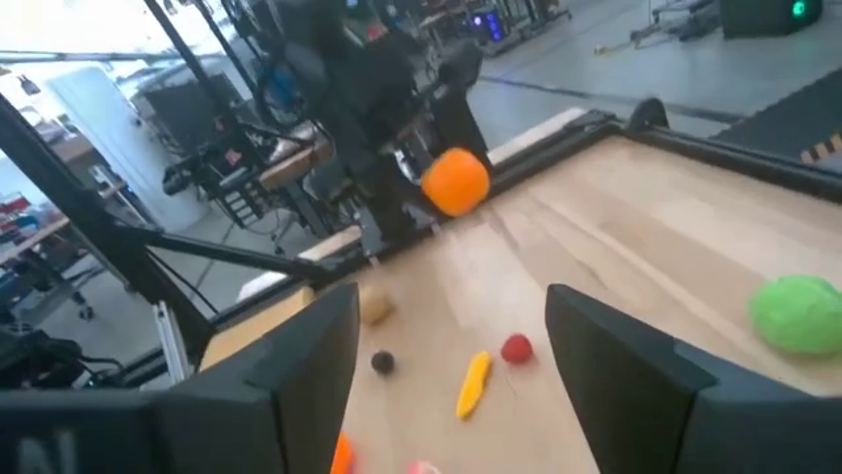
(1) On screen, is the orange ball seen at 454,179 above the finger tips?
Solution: Yes.
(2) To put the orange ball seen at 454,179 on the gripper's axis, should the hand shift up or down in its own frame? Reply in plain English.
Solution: It's down.
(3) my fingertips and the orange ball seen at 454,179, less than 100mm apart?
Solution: no
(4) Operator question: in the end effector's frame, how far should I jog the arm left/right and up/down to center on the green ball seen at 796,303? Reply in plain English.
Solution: Shift 225mm right and 77mm down.
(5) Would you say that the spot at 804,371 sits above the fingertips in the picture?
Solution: No.
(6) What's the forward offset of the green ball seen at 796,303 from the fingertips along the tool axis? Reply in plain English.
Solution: Close to 134mm.
